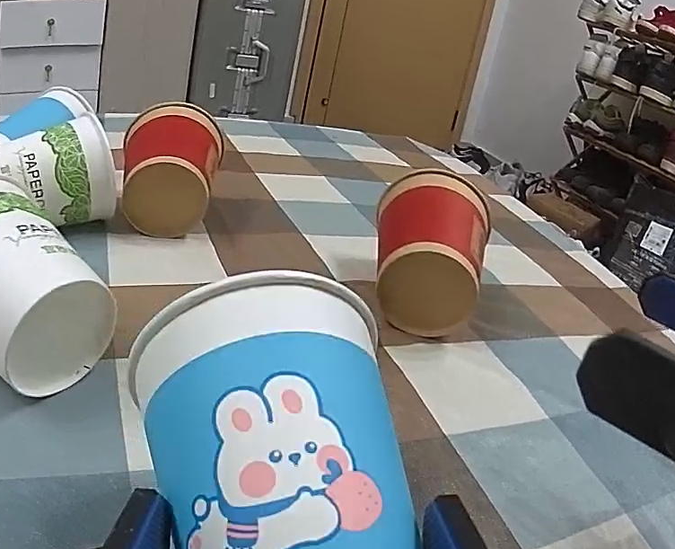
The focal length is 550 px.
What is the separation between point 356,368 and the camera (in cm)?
12.6

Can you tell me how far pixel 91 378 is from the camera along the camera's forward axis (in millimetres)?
221

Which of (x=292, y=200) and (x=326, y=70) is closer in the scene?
(x=292, y=200)

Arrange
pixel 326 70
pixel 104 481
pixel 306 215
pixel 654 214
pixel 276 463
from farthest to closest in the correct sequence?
1. pixel 326 70
2. pixel 654 214
3. pixel 306 215
4. pixel 104 481
5. pixel 276 463

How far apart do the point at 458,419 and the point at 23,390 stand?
194 mm

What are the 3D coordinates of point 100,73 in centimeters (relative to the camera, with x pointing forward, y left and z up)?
(168.3, 78.1, 71.5)

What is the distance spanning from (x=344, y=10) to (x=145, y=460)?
2.69 meters

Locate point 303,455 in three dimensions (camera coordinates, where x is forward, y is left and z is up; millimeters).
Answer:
(105, 7, -36)

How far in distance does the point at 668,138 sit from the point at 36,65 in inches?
89.58

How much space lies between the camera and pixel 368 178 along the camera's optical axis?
564 mm

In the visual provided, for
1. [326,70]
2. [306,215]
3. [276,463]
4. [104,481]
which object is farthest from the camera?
[326,70]

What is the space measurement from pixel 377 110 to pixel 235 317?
2888 mm

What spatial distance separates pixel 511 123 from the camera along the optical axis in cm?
284.4

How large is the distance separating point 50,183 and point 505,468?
11.79 inches

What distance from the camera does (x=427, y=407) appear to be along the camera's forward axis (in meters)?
0.26

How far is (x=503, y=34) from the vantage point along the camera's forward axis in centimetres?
285.0

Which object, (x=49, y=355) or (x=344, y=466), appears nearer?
(x=344, y=466)

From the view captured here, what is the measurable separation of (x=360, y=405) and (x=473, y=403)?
0.16 meters

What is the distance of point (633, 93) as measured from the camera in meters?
1.86

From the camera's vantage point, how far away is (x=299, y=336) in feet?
0.41

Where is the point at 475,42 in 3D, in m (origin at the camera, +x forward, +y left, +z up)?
(2.821, -0.762, 1.300)

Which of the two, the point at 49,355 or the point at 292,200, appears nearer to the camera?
the point at 49,355

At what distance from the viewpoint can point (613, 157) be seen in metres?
2.08
